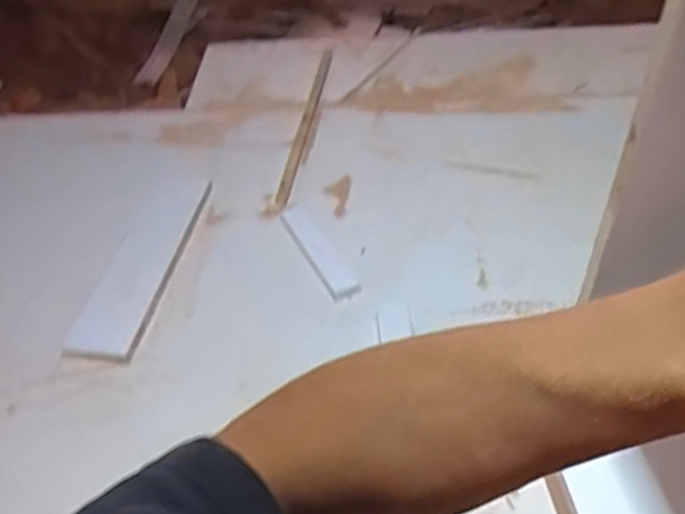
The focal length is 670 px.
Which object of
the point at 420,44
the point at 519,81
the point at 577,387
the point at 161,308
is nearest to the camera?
the point at 577,387

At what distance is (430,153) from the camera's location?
3.761 ft

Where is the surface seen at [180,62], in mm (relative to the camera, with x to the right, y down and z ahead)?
(-660, -792, 2717)

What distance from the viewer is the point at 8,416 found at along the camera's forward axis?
80.8 centimetres

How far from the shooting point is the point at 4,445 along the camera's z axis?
0.79 m

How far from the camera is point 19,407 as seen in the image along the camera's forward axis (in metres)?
0.81

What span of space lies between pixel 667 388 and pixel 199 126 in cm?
111.7

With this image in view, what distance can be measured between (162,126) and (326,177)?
0.37m

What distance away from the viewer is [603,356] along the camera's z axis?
0.811 ft

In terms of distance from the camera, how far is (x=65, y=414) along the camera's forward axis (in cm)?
81.6

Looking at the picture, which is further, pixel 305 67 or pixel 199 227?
pixel 305 67

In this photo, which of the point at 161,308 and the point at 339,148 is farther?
the point at 339,148

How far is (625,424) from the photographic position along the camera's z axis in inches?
9.60

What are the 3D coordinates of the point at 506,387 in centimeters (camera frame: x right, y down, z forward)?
(6.4, 5.1, 26.4)

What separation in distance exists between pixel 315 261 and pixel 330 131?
31.2cm

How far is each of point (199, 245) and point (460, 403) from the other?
79.1 centimetres

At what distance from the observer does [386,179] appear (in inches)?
43.46

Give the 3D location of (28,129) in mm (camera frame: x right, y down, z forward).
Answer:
(-577, -234, 1221)

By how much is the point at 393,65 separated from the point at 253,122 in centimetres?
39.2

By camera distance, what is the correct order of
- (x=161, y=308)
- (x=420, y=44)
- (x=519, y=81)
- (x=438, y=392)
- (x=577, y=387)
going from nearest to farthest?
1. (x=577, y=387)
2. (x=438, y=392)
3. (x=161, y=308)
4. (x=519, y=81)
5. (x=420, y=44)

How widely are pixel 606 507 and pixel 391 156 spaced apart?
0.68 m

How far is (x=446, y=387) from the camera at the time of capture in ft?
0.91

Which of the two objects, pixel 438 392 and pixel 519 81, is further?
pixel 519 81
